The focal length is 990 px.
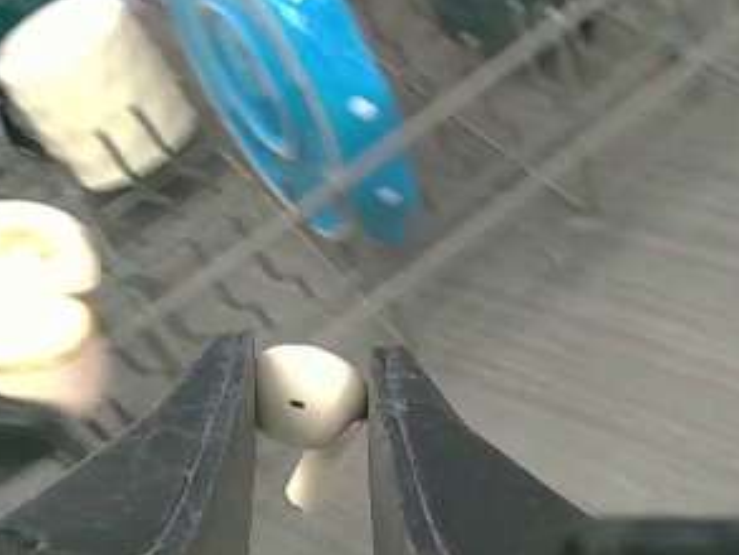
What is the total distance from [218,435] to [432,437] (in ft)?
0.074

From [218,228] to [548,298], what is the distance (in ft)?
0.650

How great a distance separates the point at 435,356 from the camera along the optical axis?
497 millimetres

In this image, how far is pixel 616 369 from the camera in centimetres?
46.6

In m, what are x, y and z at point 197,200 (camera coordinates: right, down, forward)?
(-0.103, -0.046, 0.590)

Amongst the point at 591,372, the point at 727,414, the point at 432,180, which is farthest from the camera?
the point at 432,180

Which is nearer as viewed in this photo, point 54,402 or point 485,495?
point 485,495

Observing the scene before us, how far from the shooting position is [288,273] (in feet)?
1.812

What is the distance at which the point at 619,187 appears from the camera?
1.736 ft

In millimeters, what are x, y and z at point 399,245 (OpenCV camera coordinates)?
(16, -18, 544)

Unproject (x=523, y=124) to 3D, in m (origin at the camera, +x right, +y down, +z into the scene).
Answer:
(0.087, -0.087, 0.563)

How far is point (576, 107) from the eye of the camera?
0.561 metres

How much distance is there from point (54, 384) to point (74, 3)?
15.72 inches

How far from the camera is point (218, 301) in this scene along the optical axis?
55.8 cm

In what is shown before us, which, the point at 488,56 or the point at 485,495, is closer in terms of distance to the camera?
the point at 485,495

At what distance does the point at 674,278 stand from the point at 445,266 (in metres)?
0.116

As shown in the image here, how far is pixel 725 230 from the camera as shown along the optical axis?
0.495 m

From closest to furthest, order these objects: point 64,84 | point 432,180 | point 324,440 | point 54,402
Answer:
point 324,440 → point 54,402 → point 64,84 → point 432,180

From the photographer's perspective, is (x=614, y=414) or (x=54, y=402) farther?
(x=614, y=414)

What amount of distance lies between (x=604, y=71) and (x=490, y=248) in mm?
132

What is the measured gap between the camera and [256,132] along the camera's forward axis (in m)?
0.483

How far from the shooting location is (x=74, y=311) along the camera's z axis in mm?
221

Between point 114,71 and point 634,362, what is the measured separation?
1.026ft
